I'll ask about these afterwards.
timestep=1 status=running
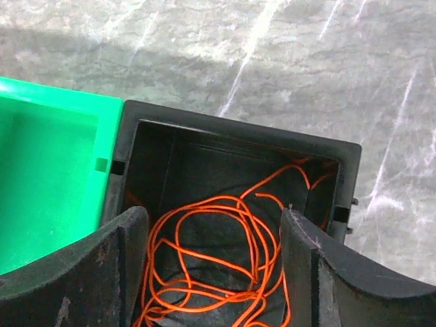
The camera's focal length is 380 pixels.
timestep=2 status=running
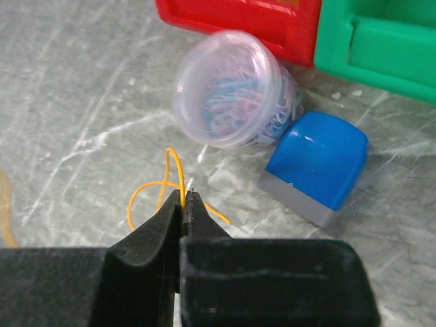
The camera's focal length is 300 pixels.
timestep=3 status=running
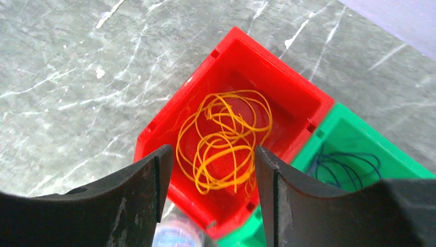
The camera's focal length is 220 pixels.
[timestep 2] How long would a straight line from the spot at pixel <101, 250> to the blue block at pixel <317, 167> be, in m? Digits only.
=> 0.136
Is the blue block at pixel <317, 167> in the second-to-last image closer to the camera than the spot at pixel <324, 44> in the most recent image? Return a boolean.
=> True
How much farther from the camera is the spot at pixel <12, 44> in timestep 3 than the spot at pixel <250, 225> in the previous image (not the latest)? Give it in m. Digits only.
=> 0.107
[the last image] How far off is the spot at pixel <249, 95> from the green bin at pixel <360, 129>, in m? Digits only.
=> 0.128
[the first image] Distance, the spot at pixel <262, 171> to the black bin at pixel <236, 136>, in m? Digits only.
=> 0.078
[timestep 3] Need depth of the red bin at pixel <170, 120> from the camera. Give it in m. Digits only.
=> 0.217
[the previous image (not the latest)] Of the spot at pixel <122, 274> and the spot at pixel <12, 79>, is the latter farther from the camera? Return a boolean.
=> True
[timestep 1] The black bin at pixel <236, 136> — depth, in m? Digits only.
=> 0.187
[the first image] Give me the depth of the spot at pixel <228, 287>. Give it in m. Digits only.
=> 0.257
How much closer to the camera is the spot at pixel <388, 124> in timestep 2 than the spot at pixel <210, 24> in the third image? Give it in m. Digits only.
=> 0.140
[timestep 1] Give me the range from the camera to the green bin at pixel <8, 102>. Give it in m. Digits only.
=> 0.220
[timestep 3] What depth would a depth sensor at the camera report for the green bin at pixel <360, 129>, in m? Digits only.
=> 0.199
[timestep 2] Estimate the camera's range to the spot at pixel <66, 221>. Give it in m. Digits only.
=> 0.293
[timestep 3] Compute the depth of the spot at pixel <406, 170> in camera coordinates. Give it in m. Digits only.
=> 0.199
